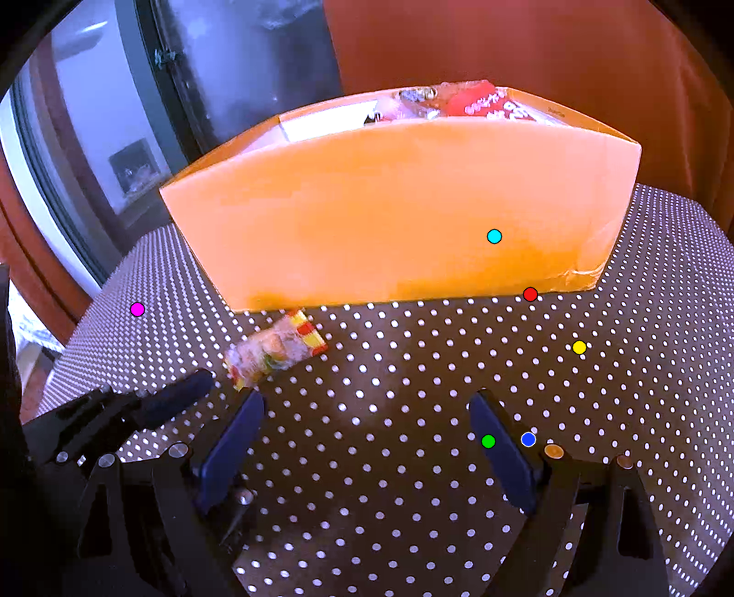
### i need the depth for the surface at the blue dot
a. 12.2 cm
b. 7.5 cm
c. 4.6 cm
b. 7.5 cm

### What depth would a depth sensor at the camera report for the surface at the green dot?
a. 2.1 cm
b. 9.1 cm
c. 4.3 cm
b. 9.1 cm

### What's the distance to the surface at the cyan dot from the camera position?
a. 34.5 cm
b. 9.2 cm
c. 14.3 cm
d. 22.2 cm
c. 14.3 cm

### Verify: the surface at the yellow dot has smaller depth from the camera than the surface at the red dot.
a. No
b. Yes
b. Yes

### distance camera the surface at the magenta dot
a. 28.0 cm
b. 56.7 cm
a. 28.0 cm

